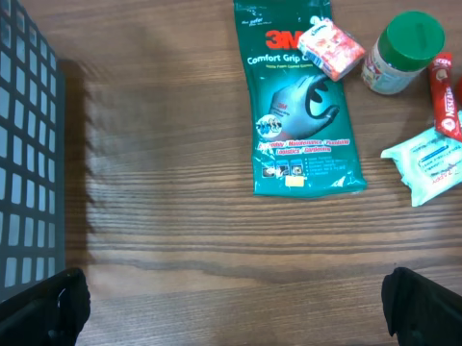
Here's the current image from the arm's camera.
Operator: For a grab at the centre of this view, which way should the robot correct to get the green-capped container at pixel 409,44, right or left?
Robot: Right
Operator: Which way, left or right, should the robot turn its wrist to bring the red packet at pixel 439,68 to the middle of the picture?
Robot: Right
